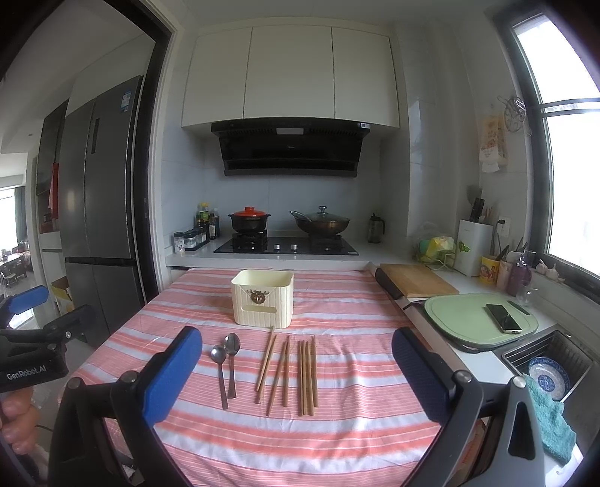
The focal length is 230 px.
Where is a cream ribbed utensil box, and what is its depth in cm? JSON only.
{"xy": [263, 295], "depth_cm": 58.2}
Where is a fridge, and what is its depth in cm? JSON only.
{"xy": [101, 268], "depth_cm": 101.7}
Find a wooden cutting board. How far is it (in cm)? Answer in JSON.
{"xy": [415, 280], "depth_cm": 75.6}
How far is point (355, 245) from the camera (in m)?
1.359
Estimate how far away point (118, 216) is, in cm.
94.0
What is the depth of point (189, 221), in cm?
134.2
